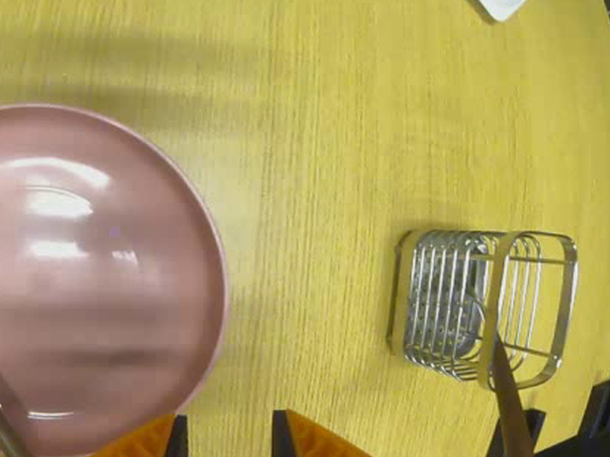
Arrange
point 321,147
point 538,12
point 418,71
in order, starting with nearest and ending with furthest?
point 321,147, point 418,71, point 538,12

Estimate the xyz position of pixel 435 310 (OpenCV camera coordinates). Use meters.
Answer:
(0.094, 0.066, 0.323)

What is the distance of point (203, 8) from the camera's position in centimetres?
27.2

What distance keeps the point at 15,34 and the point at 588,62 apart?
593mm

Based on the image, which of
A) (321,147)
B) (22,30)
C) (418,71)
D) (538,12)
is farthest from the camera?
(538,12)

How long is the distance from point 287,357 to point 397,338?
78 millimetres

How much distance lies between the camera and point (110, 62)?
0.813ft

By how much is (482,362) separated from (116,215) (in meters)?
0.220

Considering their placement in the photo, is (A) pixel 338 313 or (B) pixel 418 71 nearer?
(A) pixel 338 313

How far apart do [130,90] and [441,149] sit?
0.761ft

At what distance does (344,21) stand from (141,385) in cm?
31.3

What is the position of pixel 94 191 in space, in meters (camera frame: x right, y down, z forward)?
(-0.112, -0.023, 0.236)

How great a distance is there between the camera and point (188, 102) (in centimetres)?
26.9

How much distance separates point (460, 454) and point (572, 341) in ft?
0.609

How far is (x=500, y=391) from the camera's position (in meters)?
0.225

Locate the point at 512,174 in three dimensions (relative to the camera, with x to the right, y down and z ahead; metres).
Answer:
(0.186, -0.054, 0.391)

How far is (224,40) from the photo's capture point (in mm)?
278

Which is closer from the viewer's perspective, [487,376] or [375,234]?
[487,376]

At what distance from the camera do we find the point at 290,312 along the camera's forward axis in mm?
298

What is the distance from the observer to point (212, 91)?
10.84 inches

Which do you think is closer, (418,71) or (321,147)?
(321,147)

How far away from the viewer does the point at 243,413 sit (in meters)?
0.282

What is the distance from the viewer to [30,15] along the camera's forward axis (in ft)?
0.735
